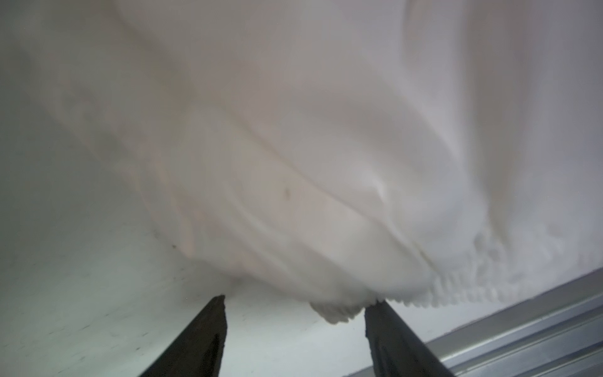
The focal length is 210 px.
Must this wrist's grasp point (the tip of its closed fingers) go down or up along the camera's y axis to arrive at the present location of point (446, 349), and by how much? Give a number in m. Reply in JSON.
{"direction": "down", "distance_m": 0.039}

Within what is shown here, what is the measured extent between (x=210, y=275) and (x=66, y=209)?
0.213 ft

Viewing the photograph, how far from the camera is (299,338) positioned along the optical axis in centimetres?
11.5

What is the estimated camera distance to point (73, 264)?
9.6 centimetres

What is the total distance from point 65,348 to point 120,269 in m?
0.058

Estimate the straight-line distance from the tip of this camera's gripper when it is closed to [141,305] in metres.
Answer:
0.078

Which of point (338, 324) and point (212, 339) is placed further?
point (338, 324)

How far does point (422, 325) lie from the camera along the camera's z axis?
117 millimetres

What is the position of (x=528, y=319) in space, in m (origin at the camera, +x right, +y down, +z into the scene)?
(0.132, 0.072, 0.121)

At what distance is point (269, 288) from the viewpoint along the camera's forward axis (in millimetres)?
105

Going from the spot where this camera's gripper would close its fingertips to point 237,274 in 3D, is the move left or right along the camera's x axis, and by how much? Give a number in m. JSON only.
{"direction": "left", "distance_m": 0.030}

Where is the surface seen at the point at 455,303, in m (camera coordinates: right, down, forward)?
(0.085, 0.060, 0.114)

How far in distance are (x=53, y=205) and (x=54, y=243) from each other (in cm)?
1.8

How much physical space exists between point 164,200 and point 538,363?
0.232 metres

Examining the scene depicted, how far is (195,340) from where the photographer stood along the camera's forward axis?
0.224 feet

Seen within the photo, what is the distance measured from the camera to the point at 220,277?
0.332 ft

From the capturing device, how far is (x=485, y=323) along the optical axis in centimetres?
12.0

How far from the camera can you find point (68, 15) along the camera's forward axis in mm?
73

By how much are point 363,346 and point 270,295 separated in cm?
6.2

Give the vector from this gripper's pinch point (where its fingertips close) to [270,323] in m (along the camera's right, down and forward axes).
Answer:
(-0.015, 0.017, 0.016)

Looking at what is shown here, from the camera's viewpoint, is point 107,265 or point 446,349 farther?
point 446,349

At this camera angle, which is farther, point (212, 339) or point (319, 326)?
point (319, 326)

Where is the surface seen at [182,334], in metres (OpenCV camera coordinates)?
(-0.039, 0.046, 0.070)

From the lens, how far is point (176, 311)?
0.105 meters

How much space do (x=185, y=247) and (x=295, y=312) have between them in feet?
0.205
